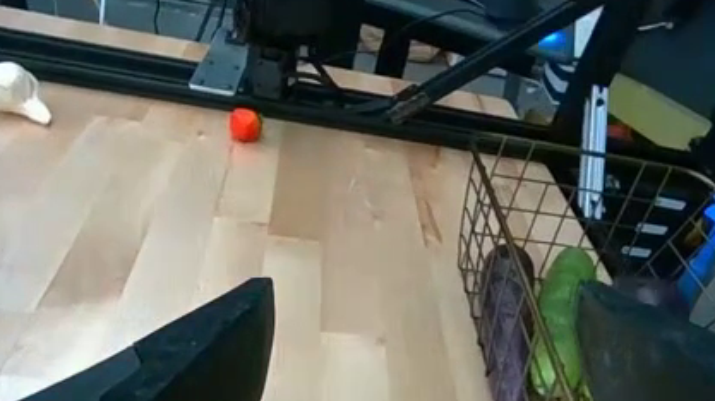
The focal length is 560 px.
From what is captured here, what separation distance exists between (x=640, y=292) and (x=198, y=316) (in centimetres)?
41.2

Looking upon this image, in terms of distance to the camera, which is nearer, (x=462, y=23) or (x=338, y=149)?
(x=338, y=149)

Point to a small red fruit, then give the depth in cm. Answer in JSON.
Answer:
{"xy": [246, 124], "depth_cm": 57.3}

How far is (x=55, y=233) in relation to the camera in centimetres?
42.5

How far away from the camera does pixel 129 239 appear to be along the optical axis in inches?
17.18

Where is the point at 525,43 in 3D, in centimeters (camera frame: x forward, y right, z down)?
(59.6, 18.3, -17.0)

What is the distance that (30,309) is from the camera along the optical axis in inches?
14.40

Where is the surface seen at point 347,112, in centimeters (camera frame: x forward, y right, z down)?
(64.8, -1.1, -10.2)

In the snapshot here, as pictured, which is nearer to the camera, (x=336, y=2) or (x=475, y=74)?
(x=475, y=74)

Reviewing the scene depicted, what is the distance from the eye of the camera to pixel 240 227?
474mm

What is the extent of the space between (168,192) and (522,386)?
33.0cm

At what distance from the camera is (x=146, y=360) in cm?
7.1

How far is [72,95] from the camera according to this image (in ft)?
1.935

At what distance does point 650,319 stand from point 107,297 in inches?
14.83

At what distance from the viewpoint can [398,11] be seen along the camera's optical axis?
0.918 meters

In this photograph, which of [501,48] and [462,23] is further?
[462,23]

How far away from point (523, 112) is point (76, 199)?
59.8 centimetres

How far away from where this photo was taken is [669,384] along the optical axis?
0.075m
